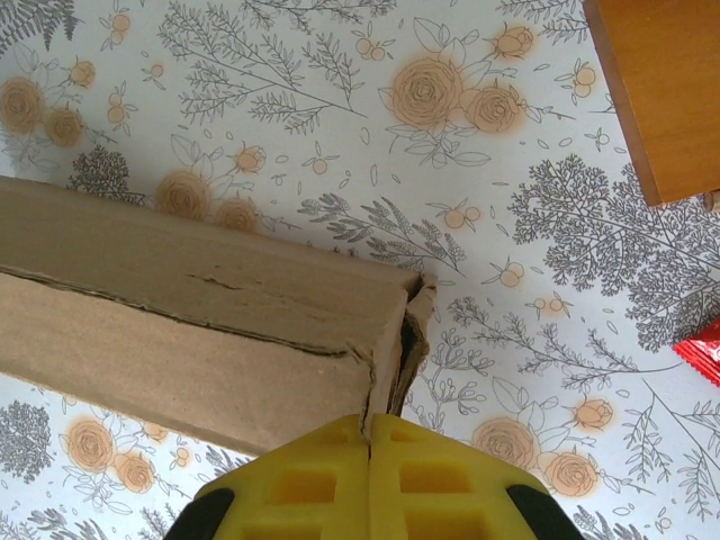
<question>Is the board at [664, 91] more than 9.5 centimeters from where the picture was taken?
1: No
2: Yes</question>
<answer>2</answer>
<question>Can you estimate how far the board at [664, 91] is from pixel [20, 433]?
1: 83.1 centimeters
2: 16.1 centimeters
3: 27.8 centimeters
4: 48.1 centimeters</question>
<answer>4</answer>
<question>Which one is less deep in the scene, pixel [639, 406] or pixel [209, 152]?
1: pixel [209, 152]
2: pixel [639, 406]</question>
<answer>2</answer>
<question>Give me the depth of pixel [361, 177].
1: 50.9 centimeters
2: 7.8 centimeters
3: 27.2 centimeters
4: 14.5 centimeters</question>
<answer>3</answer>
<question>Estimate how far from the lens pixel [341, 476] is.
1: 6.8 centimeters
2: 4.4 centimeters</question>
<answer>1</answer>
